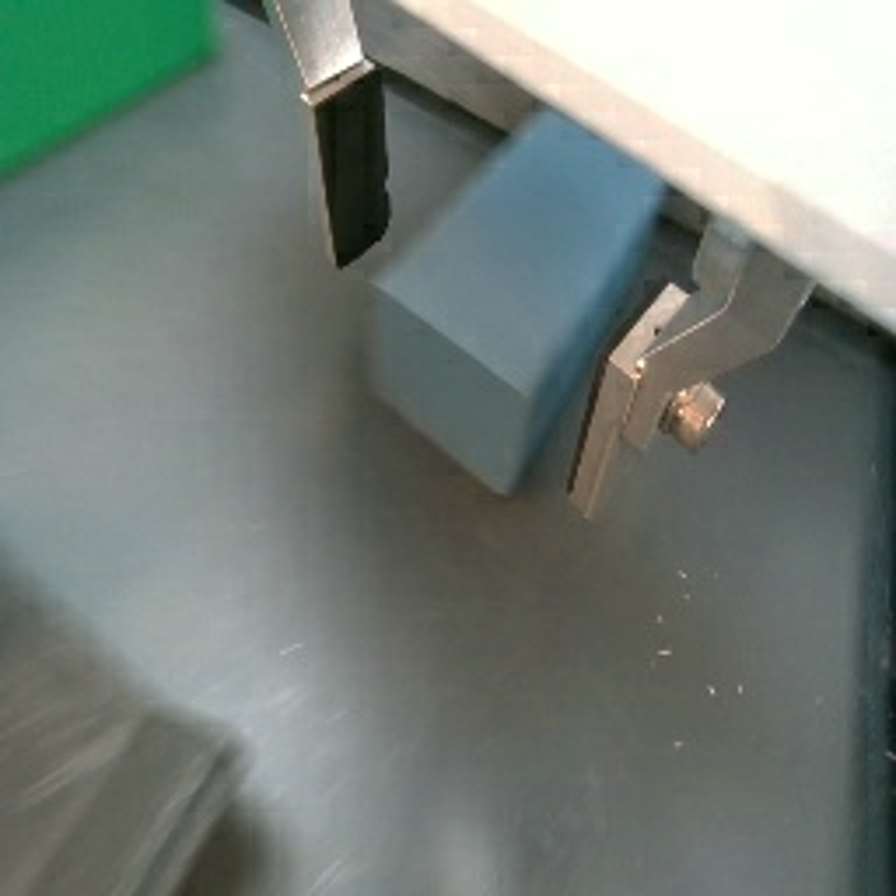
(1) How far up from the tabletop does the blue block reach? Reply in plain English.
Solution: I'd say 3.2 cm.
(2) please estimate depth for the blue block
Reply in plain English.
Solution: Roughly 14.1 cm from the viewpoint.
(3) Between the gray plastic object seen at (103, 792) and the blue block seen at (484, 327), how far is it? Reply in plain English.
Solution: That's roughly 11.2 cm.
